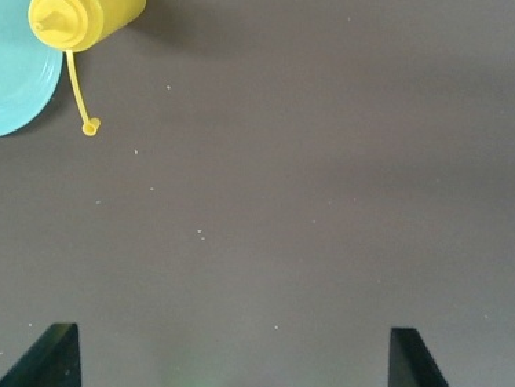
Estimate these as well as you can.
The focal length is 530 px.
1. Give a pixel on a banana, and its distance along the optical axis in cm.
Not in the image
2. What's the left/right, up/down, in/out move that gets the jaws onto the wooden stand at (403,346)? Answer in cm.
No wooden stand in this image
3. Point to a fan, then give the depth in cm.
No fan in view
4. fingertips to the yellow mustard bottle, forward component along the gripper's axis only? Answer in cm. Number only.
19.1
